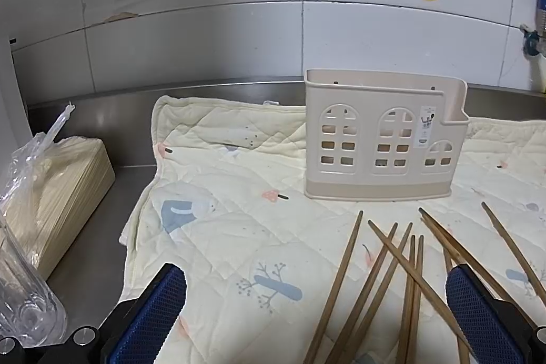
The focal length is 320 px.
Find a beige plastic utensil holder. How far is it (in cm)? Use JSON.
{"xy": [384, 136], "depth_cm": 34.3}
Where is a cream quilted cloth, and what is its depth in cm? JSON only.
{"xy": [226, 212], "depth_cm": 35.9}
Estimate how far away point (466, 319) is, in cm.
8.8
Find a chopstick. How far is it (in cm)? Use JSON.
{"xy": [352, 240], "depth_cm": 33.0}
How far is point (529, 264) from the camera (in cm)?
29.3
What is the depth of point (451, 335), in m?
0.233
